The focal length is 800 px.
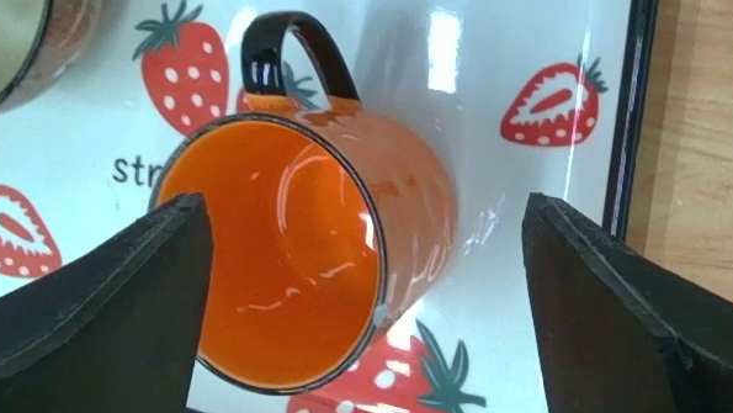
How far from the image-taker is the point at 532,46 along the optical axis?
293mm

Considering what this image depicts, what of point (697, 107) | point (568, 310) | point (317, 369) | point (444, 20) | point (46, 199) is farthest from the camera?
point (46, 199)

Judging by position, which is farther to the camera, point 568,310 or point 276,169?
point 276,169

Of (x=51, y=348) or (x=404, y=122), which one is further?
(x=404, y=122)

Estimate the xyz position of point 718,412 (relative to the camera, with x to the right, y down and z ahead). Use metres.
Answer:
(0.029, 0.017, 0.066)

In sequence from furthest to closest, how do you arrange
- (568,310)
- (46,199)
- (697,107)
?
1. (46,199)
2. (697,107)
3. (568,310)

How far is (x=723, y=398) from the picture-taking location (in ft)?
0.215

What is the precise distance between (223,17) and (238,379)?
0.526ft

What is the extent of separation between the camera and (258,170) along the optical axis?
29.8cm

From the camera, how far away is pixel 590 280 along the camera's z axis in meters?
0.103

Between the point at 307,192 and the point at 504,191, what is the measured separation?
7.8 centimetres

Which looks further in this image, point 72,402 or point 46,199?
point 46,199

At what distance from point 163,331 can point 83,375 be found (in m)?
0.031

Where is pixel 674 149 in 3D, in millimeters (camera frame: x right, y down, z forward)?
(111, -21, 284)

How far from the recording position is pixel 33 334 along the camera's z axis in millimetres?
85

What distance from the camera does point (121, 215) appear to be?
0.380 m

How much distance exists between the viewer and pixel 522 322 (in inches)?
12.35

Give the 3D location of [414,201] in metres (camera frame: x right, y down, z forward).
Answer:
(0.016, -0.002, 0.266)

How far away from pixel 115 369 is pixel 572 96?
0.228 m

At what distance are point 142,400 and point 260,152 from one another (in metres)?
0.182

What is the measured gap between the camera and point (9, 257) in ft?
1.349

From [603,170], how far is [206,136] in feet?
0.460

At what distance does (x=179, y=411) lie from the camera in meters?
0.130
